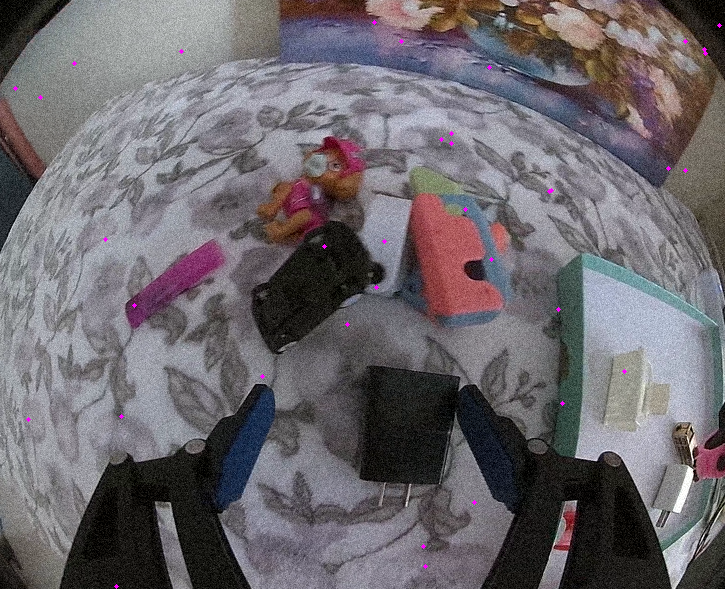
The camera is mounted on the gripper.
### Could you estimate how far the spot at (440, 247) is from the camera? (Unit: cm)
12.9 centimetres.

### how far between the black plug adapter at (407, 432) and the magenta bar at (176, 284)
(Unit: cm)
15.7 centimetres.

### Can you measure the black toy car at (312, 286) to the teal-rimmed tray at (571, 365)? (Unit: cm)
14.8 centimetres.

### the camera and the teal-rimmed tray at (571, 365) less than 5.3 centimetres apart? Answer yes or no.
No.

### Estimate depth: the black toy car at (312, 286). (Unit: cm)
12.3 centimetres.

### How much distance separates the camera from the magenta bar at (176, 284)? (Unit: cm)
15.5 centimetres.

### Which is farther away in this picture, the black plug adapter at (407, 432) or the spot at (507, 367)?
The spot at (507, 367).

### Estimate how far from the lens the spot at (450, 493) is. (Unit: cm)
12.1 centimetres.

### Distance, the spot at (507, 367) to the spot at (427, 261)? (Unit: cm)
8.0 centimetres.

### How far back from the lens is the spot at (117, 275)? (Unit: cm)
16.5 centimetres.

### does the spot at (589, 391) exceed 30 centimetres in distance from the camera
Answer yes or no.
No.

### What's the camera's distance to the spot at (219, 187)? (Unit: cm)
19.3 centimetres.

